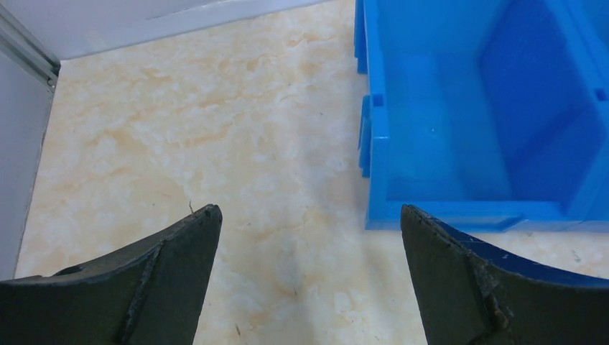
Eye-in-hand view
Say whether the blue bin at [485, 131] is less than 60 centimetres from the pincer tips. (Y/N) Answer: Y
